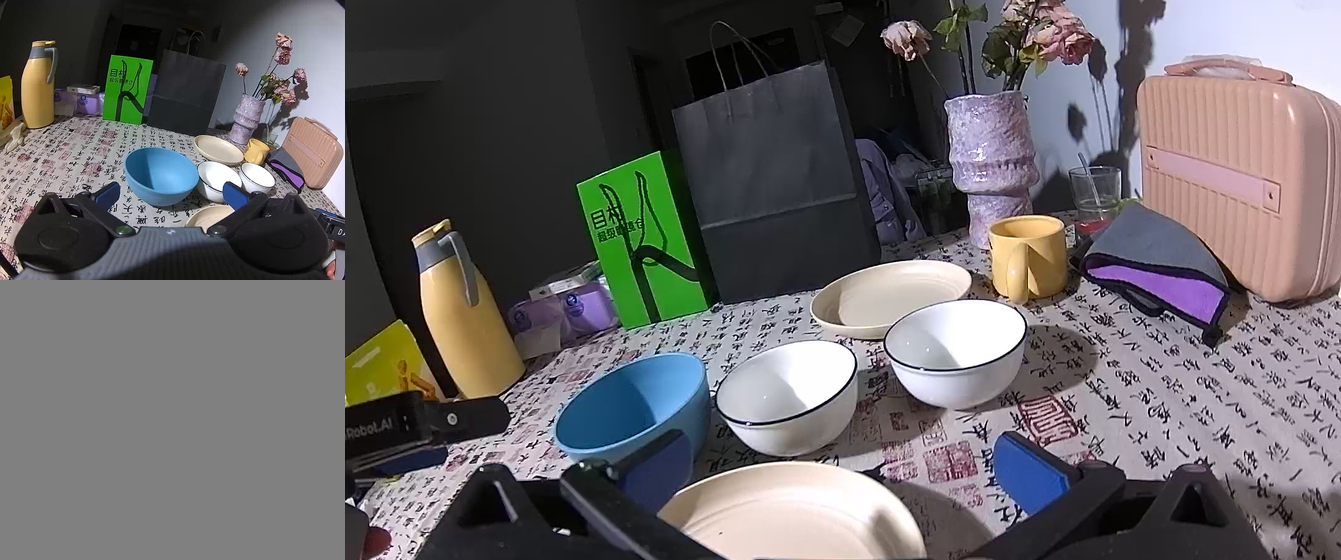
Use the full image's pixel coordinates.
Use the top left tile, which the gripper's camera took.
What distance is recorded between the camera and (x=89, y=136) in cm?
51.0

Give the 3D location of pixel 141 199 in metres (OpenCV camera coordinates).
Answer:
(-0.059, 0.111, 0.302)

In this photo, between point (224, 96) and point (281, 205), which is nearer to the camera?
point (281, 205)

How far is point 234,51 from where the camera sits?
5.214ft

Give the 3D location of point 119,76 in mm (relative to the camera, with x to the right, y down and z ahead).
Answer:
(-216, -275, 599)

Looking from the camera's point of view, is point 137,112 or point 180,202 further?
point 137,112

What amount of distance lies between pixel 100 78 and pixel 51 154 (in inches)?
145.18

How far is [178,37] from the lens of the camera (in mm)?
2782

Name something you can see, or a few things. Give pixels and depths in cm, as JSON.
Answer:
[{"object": "yellow thermos", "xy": [38, 86], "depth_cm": 39.3}, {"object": "cream plate", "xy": [218, 150], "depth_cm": 64.7}, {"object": "blue bowl", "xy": [161, 175], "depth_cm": 39.7}, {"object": "green bag", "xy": [127, 90], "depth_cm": 62.9}, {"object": "dark paper bag", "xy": [185, 93], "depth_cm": 64.7}]

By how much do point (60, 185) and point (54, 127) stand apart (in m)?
0.326

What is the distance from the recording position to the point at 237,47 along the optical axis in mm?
1538

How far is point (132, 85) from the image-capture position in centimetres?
60.5

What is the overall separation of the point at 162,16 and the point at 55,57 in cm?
403.7

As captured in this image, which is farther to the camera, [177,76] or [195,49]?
[195,49]

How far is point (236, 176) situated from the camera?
389 mm

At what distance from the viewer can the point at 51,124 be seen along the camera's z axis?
20.02 inches

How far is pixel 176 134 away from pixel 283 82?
0.602 m

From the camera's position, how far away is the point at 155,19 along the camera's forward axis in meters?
3.188
